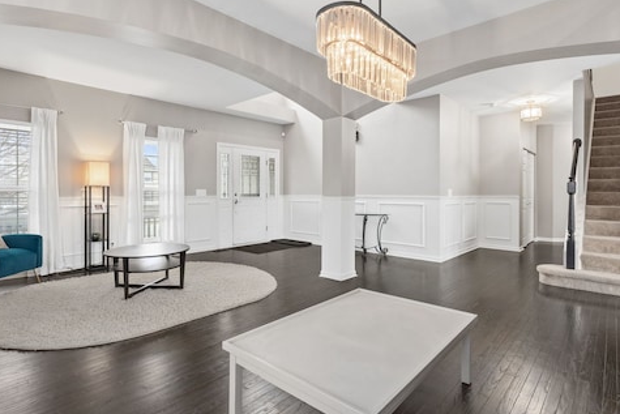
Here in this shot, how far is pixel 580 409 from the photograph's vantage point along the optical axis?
1.98 metres

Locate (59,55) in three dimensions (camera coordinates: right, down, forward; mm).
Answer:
(-2844, -1719, 3934)

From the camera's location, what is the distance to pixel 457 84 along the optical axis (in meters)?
5.18

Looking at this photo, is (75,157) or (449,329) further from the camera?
(75,157)

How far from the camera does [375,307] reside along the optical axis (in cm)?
229

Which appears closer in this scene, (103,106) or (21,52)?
(21,52)

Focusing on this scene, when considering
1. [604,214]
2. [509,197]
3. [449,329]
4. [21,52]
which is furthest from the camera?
[509,197]

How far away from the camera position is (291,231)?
26.7ft

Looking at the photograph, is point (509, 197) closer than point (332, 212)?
No

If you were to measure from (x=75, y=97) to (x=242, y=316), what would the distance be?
4.11 m

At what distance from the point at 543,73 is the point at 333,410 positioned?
16.9 ft

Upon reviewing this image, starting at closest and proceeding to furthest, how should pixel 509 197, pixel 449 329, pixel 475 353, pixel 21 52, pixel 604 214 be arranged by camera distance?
pixel 449 329 → pixel 475 353 → pixel 21 52 → pixel 604 214 → pixel 509 197

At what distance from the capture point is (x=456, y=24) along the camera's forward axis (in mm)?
3225

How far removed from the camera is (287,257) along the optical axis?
6054 mm

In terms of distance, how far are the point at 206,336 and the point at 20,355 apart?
1239 mm

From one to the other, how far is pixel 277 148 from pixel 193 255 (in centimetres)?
307

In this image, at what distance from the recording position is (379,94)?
234cm

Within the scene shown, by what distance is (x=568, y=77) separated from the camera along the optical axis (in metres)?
4.96

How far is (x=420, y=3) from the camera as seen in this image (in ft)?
9.46

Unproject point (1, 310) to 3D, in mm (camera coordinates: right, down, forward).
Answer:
(-2828, 940, 3270)

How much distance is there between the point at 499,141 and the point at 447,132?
155 cm

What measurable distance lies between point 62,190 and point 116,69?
1904mm

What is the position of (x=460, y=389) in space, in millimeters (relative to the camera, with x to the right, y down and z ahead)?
(861, 1049, 2167)
